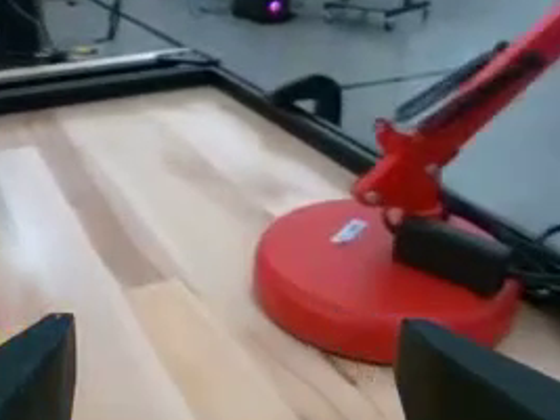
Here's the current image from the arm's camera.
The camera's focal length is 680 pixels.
Q: Work out how far point x=49, y=412 is from the camera's viewpoint. I need it in feet. Answer in JSON.
A: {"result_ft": 0.3}
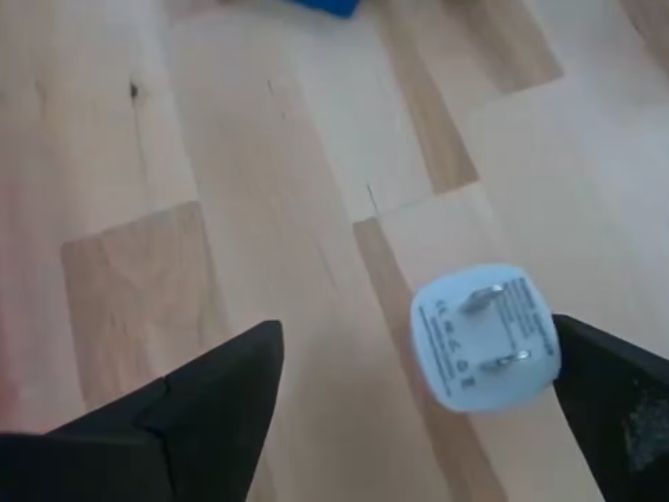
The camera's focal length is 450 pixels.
Q: Work out how far point x=108, y=184 is from the camera's viewpoint. I need it in feet. Answer in JSON.
A: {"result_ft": 0.5}
